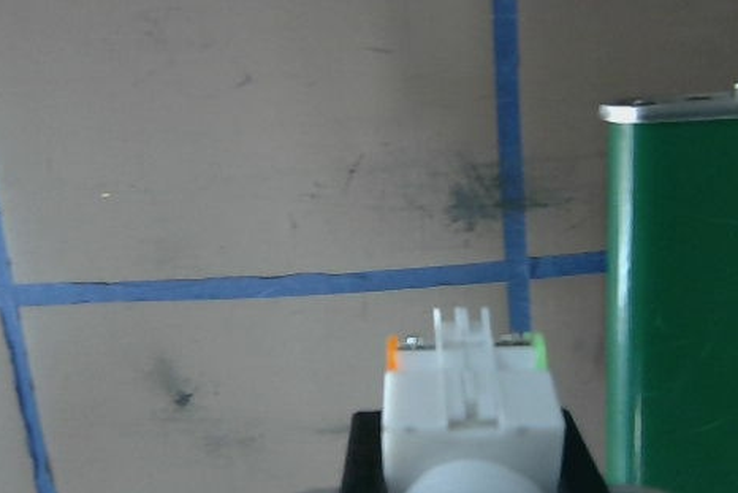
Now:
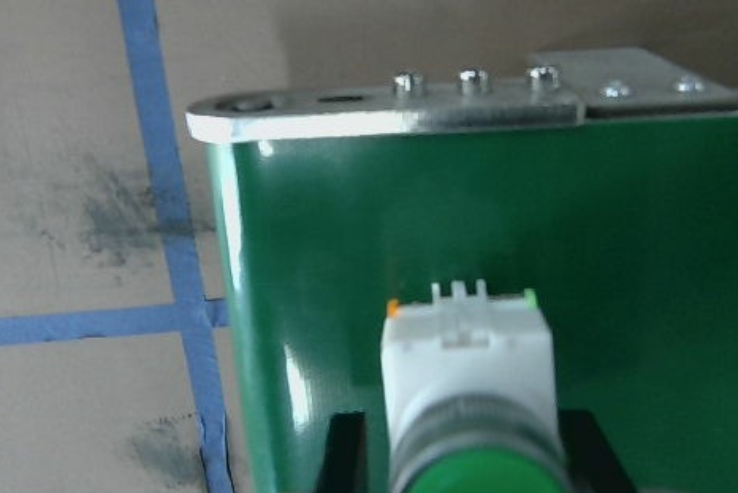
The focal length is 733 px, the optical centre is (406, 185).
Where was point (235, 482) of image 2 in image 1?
hidden
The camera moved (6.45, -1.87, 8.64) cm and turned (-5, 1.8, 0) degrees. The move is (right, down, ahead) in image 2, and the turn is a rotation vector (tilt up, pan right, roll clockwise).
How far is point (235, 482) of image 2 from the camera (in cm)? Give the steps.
Same point in image 1: hidden, so can't triangulate
Depth by eye ≈ 26.1 cm
